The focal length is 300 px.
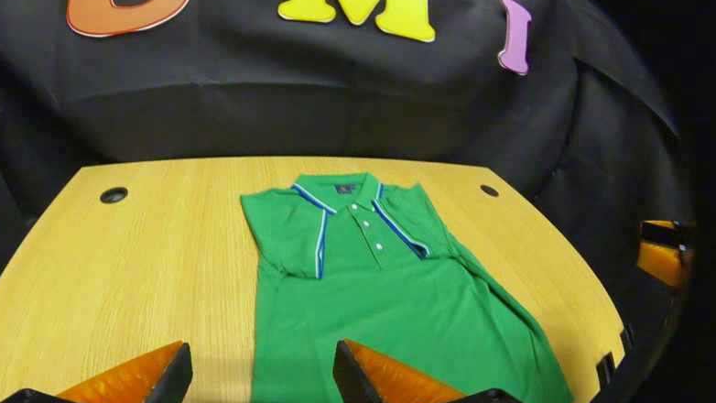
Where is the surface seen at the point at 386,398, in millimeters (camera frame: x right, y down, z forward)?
(17, 80, 85)

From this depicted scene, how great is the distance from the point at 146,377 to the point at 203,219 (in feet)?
1.11

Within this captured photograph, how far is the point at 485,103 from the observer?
0.68m

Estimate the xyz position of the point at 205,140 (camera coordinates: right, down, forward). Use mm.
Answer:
(-299, -150, 526)

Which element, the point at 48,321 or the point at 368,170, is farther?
the point at 368,170

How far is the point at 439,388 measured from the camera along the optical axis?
9.2 centimetres

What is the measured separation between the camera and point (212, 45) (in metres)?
0.42

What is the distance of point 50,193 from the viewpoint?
15.48 inches

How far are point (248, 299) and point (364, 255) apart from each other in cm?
16.4

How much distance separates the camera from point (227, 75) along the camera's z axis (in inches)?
18.33

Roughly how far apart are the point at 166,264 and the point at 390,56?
59.5 centimetres

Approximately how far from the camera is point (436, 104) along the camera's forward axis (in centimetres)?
66.1

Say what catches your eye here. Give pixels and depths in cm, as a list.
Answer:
- green shirt (382, 310): 30.4 cm

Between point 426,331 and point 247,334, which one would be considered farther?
point 426,331

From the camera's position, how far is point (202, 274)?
28.7 cm

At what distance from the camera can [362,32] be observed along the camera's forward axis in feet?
1.65

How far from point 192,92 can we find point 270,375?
539mm

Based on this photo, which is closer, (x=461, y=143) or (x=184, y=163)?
(x=184, y=163)
